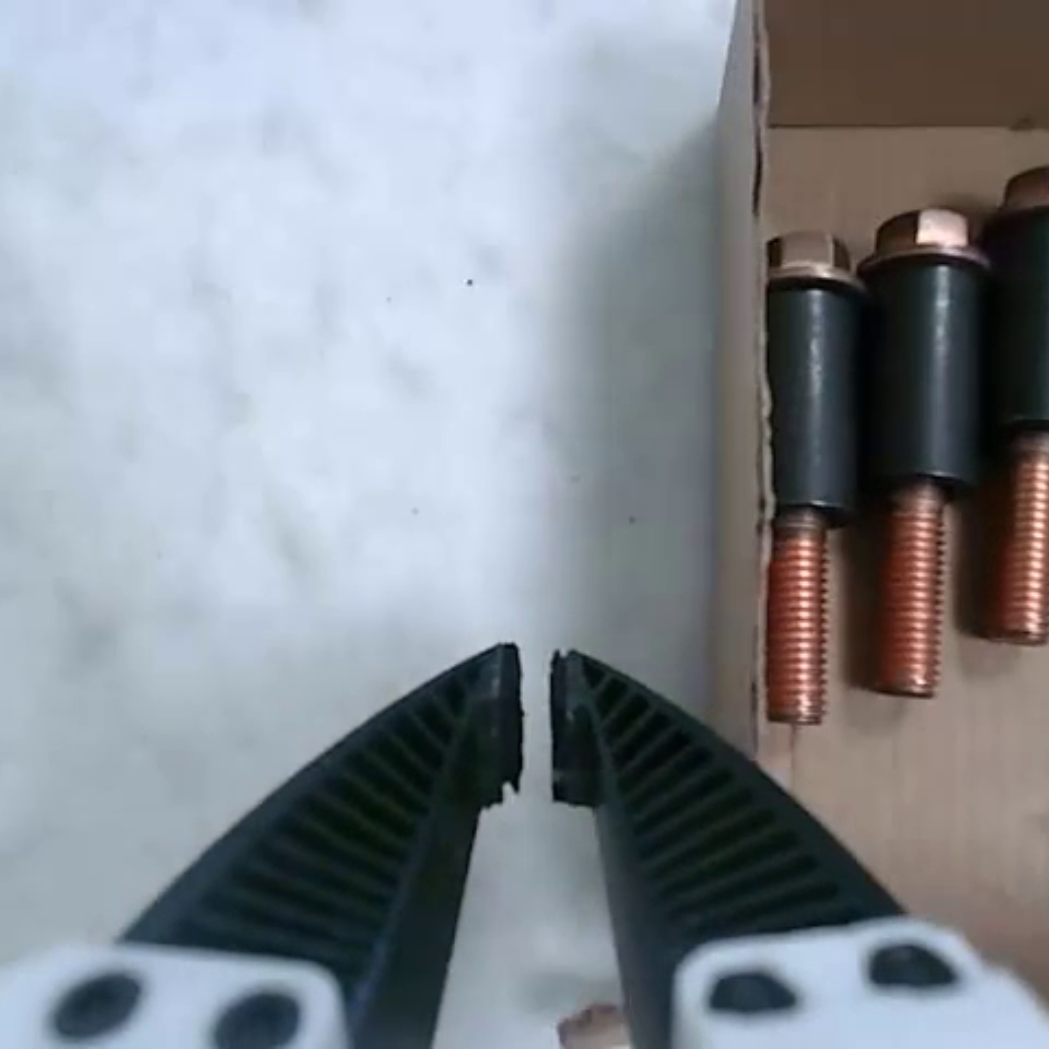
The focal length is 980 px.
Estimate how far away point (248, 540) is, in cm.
20.1
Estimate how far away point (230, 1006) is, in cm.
7.1
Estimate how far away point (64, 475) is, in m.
0.204
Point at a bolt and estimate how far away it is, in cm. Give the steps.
Position in the image: (811, 285)
Edge pixels: (812, 724), (815, 232)
Size in the image = √((815 - 812)² + (724 - 232)²) = 492 px
Real size ≈ 9.2 cm
Distance = focal length · real size / size in the image = 980 · 9.2 / 492 = 18.3 cm
